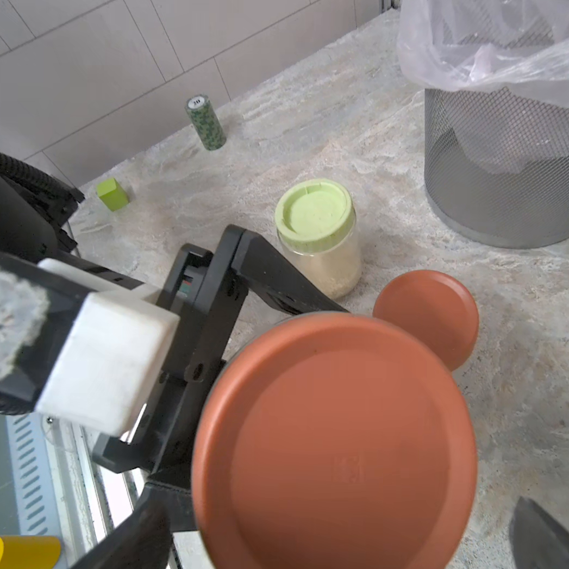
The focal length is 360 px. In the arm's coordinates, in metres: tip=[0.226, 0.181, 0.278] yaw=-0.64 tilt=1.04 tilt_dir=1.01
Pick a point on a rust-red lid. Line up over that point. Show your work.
Rust-red lid: at (335, 467)
Spot straight below the gripper: (338, 518)
Offset right in the image ≈ 0.000 m
Offset up in the image ≈ 0.012 m
Image right, in the arm's axes = (cos(yaw), sin(yaw)) = (cos(-0.64), sin(-0.64)) = (0.802, -0.597)
Image up, in the arm's axes = (-sin(yaw), cos(yaw)) = (0.597, 0.802)
Move = offset right × image right + offset up × image up = 0.000 × (0.802, -0.597) + 0.012 × (0.597, 0.802) = (0.007, 0.010) m
New position = tip + move = (0.226, 0.181) + (0.007, 0.010) = (0.233, 0.191) m
Length of the move = √(0.007² + 0.010²) = 0.012 m
Lined up to begin with (within 0.02 m)? 0.012 < 0.02, so yes
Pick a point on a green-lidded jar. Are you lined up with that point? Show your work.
Green-lidded jar: at (313, 208)
Spot straight below the gripper: (338, 518)
Offset right in the image ≈ -0.045 m
Offset up in the image ≈ 0.278 m
Image right, in the arm's axes = (cos(yaw), sin(yaw)) = (cos(-0.64), sin(-0.64)) = (0.802, -0.597)
Image up, in the arm's axes = (-sin(yaw), cos(yaw)) = (0.597, 0.802)
Move = offset right × image right + offset up × image up = -0.045 × (0.802, -0.597) + 0.278 × (0.597, 0.802) = (0.130, 0.250) m
New position = tip + move = (0.226, 0.181) + (0.130, 0.250) = (0.356, 0.431) m
Length of the move = √(0.130² + 0.250²) = 0.282 m
Lined up (within 0.02 m)? 0.282 ≥ 0.02, so no
